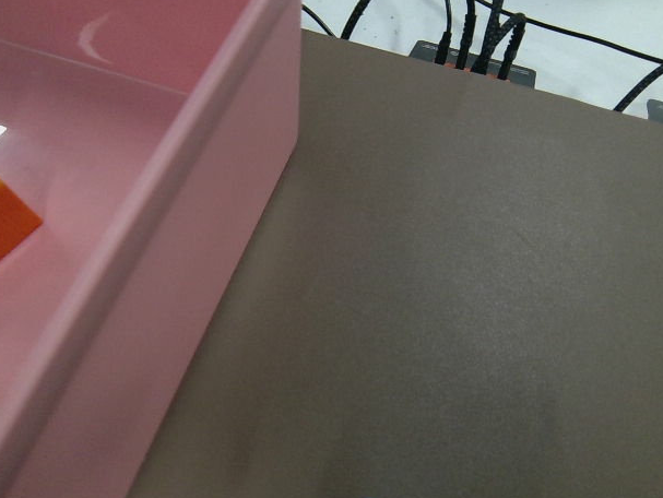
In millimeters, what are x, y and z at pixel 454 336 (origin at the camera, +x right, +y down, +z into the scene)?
(49, 35, 201)

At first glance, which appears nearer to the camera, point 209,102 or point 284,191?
point 209,102

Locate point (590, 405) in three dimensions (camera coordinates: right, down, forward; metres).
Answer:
(0.098, 0.059, 0.190)

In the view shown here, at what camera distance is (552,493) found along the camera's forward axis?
0.18 metres

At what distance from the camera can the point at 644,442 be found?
18.4 cm

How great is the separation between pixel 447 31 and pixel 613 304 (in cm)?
22.8

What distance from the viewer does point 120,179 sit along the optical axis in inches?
9.06

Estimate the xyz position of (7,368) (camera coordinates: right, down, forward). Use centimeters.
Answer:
(-12.4, 4.6, 19.4)

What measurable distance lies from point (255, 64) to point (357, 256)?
96mm

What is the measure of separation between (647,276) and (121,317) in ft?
0.67

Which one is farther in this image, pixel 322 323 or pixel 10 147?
pixel 10 147

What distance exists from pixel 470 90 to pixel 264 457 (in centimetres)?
19.7

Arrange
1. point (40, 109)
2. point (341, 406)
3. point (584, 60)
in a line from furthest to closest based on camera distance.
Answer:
1. point (584, 60)
2. point (40, 109)
3. point (341, 406)

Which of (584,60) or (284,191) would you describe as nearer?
(284,191)

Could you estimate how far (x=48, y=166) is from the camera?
233 millimetres

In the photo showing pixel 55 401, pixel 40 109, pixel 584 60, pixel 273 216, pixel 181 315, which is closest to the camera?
pixel 55 401

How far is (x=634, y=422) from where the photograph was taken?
0.614 ft

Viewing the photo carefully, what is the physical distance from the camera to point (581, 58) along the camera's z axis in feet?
1.33

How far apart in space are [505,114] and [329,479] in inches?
7.33

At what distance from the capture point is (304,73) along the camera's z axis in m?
0.26

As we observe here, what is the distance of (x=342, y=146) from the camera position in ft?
0.79

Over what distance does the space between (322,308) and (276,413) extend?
4.4 cm

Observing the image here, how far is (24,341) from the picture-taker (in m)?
0.20
